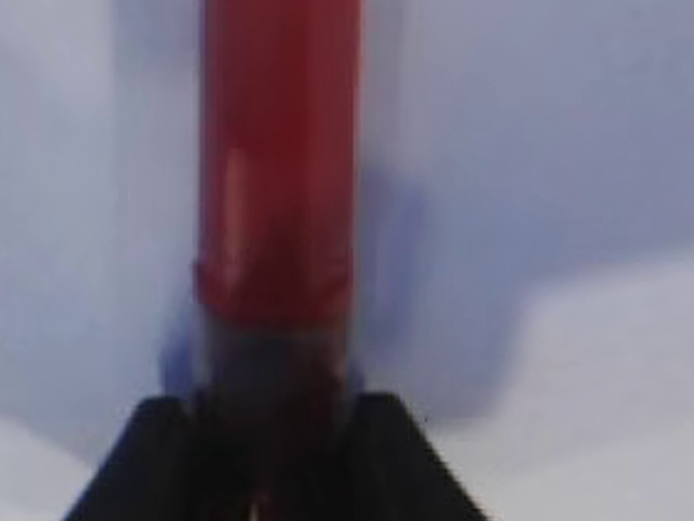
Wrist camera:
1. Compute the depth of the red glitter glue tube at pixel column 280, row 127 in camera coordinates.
0.094 m.
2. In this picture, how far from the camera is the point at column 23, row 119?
0.105 m.
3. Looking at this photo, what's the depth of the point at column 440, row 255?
0.113 m.
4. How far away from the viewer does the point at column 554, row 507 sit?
0.130 m.
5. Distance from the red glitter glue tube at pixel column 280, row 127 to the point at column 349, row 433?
0.031 m.
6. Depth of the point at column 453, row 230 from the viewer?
0.112 m.
